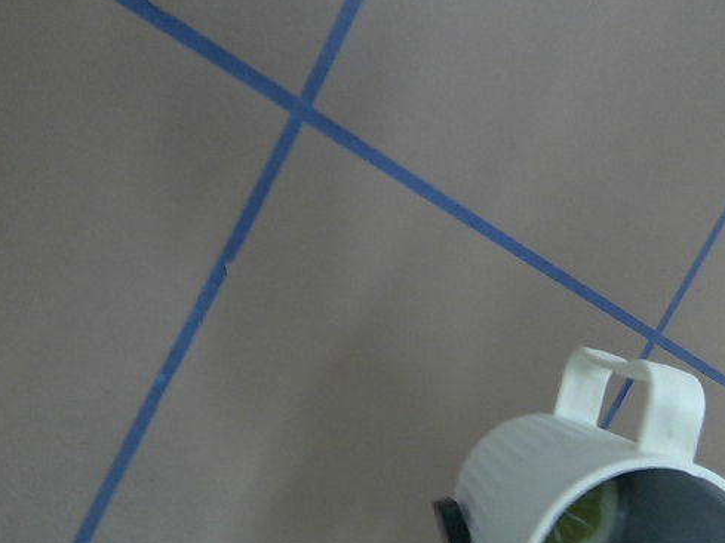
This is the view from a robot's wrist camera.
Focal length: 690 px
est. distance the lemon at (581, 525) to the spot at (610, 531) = 1.2 cm
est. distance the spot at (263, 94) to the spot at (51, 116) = 11.5 cm
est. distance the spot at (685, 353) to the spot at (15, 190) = 57.4 cm
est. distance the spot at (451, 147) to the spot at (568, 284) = 16.4 cm
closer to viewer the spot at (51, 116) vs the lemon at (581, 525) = the lemon at (581, 525)
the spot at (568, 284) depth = 55.7 cm
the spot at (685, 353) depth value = 64.5 cm
